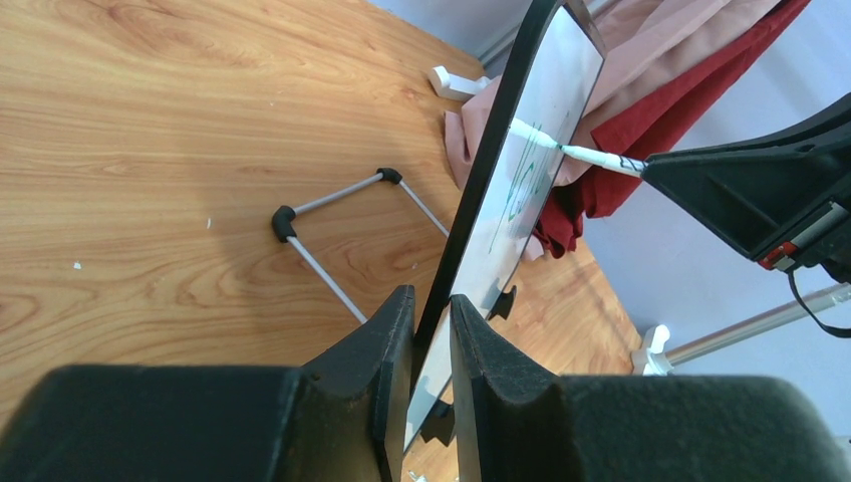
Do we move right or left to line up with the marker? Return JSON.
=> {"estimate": "right"}
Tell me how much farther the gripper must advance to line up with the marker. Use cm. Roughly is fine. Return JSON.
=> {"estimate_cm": 14}
